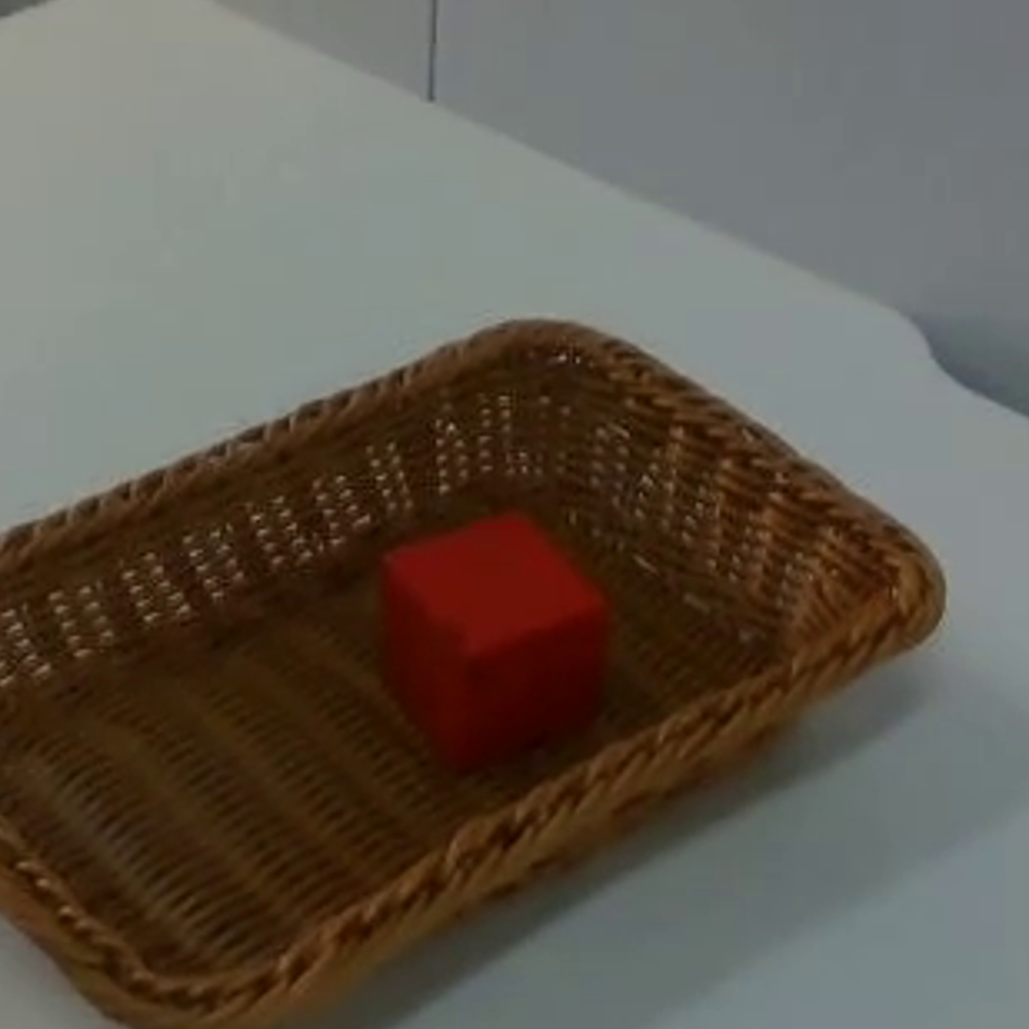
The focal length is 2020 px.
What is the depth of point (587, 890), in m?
0.589
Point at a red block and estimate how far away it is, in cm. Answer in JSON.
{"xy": [494, 617], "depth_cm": 57.2}
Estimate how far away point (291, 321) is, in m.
0.813
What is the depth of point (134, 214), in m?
0.874
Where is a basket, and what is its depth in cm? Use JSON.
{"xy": [124, 697], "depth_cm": 62.8}
